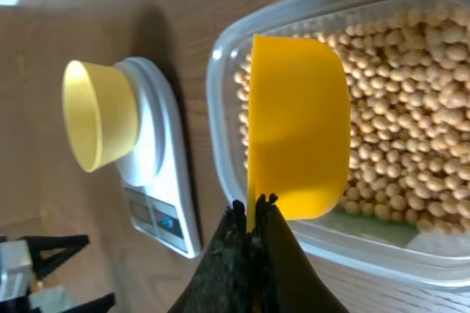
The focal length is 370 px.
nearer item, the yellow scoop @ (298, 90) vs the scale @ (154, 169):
The yellow scoop
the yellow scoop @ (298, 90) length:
5.7 cm
